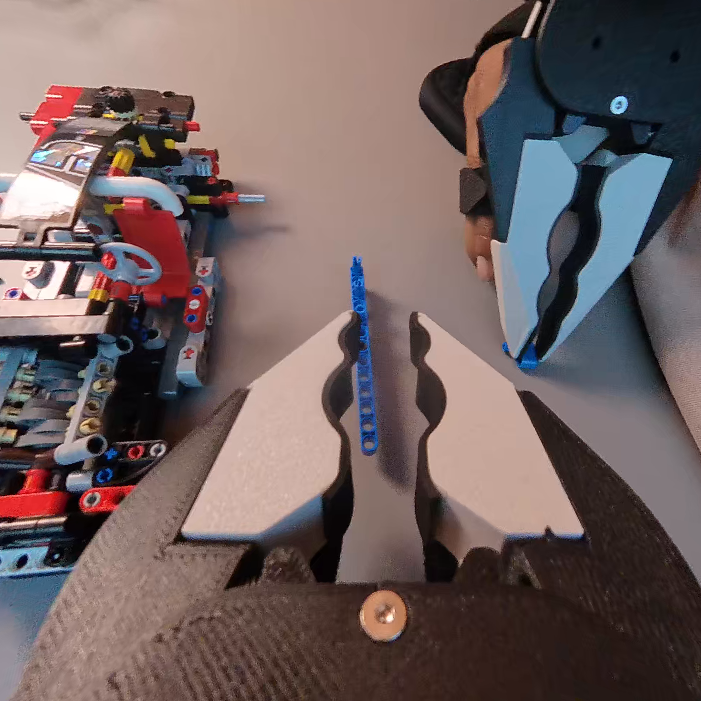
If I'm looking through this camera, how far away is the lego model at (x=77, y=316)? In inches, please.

5.9 inches

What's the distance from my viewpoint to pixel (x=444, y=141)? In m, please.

0.298 meters

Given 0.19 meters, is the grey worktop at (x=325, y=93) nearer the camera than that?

Nope

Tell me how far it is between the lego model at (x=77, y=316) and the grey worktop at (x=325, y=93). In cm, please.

27.8 centimeters

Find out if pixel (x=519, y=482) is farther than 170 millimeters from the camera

Nope

